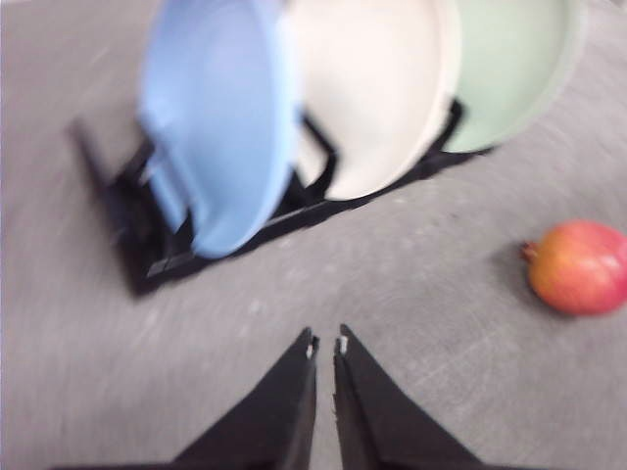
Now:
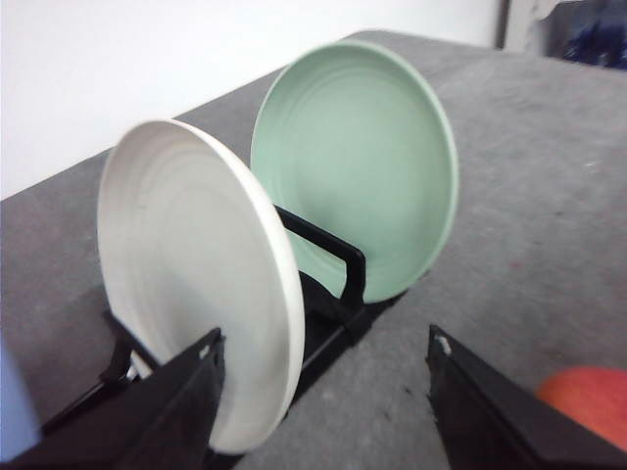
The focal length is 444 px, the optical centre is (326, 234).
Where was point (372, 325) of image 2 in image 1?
[440, 172]
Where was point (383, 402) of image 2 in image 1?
[437, 218]
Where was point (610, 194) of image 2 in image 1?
out of view
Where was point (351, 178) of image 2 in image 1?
[469, 52]
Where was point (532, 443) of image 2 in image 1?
on the gripper
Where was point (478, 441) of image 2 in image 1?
on the gripper
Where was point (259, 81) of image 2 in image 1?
out of view
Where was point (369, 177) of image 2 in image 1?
[486, 56]
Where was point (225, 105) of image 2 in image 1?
out of view
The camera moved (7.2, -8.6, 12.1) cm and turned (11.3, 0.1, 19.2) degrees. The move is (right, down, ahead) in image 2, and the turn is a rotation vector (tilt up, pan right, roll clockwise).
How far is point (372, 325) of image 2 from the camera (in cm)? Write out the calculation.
Same point in image 1: (440, 172)
Lens distortion: small
With the camera's turn undone = (440, 172) rotated by (-11.3, -0.1, -19.2) degrees = (426, 225)
Disparity in y = 225 - 325 = -100 px
Pixels from centre = 225 - 234 = -9 px
Depth = (focal length * move down - pixels from centre * move ahead) / disparity = (444 * (-8.6) - (-9) * 12.1) / (-100) = (-3818.4 - (-108.9)) / (-100) = -3709.5 / (-100) = 37.1 cm
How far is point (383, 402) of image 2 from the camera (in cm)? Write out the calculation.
Same point in image 1: (437, 218)
Lens distortion: small
With the camera's turn undone = (437, 218) rotated by (-11.3, -0.1, -19.2) degrees = (440, 269)
Disparity in y = 269 - 402 = -133 px
Pixels from centre = 269 - 234 = 35 px
Depth = (focal length * move down - pixels from centre * move ahead) / disparity = (444 * (-8.6) - 35 * 12.1) / (-133) = (-3818.4 - 423.5) / (-133) = -4241.9 / (-133) = 31.9 cm
